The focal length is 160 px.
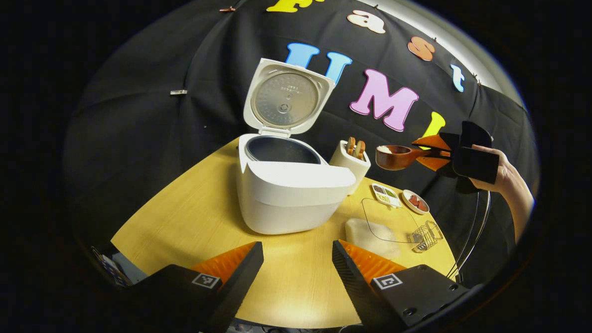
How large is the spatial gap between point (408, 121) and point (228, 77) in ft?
3.280

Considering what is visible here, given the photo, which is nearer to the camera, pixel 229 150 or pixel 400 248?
pixel 400 248

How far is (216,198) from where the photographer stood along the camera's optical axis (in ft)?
1.286

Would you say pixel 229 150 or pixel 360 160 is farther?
pixel 229 150

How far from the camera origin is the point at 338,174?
12.15 inches

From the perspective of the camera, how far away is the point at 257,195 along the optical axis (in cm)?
25.6

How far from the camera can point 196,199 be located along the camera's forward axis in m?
0.362

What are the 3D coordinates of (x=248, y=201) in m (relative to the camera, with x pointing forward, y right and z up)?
(0.277, -0.088, -0.073)

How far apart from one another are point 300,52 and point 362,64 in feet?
1.024

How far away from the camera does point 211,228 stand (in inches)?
12.00

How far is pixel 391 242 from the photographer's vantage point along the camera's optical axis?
0.377 meters

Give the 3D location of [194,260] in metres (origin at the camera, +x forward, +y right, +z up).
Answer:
(0.213, -0.203, -0.209)

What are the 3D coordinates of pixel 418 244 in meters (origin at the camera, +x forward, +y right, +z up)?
(0.366, 0.429, -0.303)

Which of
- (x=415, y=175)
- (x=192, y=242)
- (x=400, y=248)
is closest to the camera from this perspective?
(x=192, y=242)

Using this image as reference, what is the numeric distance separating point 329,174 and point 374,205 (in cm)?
42.7

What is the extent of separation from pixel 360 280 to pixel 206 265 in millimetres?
110

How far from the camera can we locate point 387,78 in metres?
0.603

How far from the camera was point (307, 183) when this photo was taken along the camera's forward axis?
0.860 feet

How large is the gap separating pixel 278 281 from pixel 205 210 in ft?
0.849

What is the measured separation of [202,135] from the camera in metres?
0.785

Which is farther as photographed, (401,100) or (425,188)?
(425,188)

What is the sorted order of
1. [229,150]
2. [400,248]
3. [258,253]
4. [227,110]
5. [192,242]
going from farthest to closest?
[227,110] > [229,150] > [400,248] > [192,242] > [258,253]

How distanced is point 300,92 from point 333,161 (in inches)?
11.96
